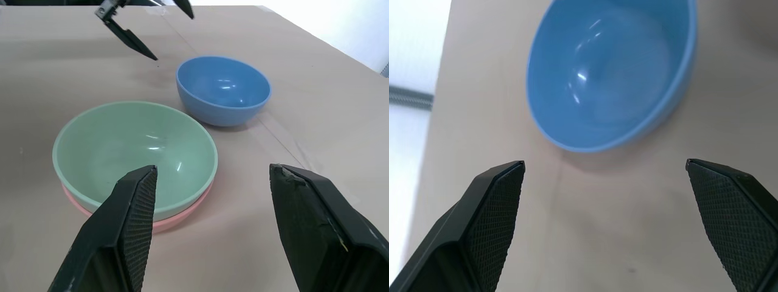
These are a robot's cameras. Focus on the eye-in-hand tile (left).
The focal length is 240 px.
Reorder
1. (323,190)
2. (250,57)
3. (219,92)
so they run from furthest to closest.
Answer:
1. (250,57)
2. (219,92)
3. (323,190)

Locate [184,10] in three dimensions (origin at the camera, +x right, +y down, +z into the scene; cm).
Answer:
(-1.0, -19.5, 34.2)

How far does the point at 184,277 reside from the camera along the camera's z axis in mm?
200

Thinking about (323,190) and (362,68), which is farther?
(362,68)

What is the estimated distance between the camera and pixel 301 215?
2.78 inches

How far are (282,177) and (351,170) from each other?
299mm

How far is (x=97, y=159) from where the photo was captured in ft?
0.816

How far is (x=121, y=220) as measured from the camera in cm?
6.2

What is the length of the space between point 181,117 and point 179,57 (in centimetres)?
24.8

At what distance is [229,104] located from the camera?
0.372 m

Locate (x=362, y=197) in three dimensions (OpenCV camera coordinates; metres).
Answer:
(0.210, 0.063, 0.291)

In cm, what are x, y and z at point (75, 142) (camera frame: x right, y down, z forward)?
(-10.6, -0.3, 21.8)

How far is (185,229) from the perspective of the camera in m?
0.229

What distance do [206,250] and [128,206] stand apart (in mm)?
172

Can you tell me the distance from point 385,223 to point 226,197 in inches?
7.28

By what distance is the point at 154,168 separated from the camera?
0.321 ft

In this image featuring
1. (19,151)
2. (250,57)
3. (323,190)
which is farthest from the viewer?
(250,57)

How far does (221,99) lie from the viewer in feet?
1.223

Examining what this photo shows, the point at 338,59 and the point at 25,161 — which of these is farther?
the point at 338,59

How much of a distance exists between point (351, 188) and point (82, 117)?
323 mm

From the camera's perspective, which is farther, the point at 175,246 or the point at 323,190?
the point at 175,246

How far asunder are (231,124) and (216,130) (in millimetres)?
30

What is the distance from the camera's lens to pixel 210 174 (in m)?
0.209
